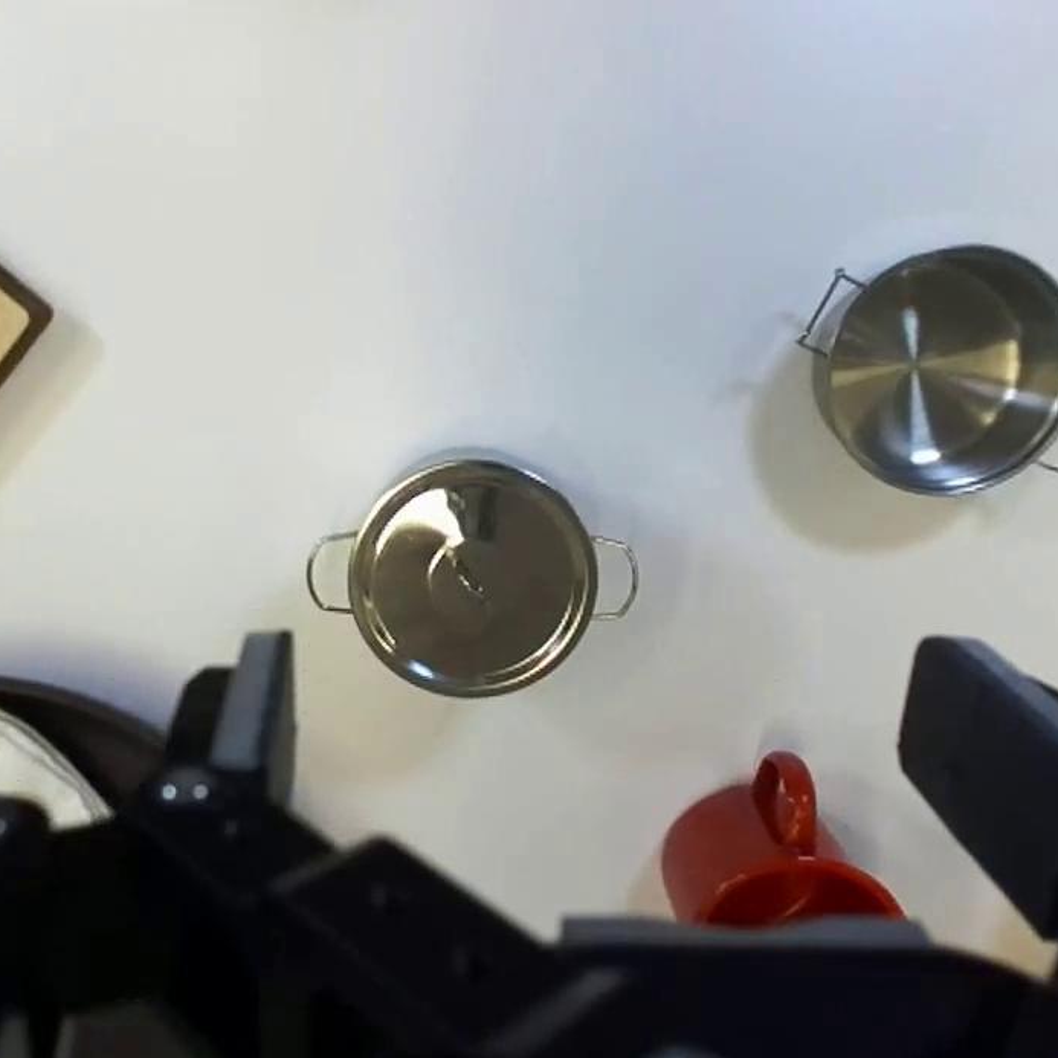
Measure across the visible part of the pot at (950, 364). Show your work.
True size ≈ 9.9 cm
Opposite edges: (930, 252), (978, 490)
Size in the image = √((978 − 930)² + (490 − 252)²) = 243 px
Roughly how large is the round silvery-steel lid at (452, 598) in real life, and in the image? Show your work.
True size ≈ 9.8 cm
Opposite edges: (387, 664), (558, 493)
Size in the image = √((558 − 387)² + (664 − 493)²) = 242 px
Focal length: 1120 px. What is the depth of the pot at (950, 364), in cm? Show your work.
Depth = focal length × true size / size in the image = 1120 × 9.9 / 243 = 45.6 cm
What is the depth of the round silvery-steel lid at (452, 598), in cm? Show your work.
Depth = focal length × true size / size in the image = 1120 × 9.8 / 242 = 45.4 cm
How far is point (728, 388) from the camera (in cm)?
49.0
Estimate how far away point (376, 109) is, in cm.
47.4
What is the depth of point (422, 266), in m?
0.49
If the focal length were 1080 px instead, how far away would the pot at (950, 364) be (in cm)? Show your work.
Depth = focal length × true size / size in the image = 1080 × 9.9 / 243 = 44.0 cm
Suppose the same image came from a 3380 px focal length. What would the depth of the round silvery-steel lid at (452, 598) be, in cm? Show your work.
Depth = focal length × true size / size in the image = 3380 × 9.8 / 242 = 136.9 cm
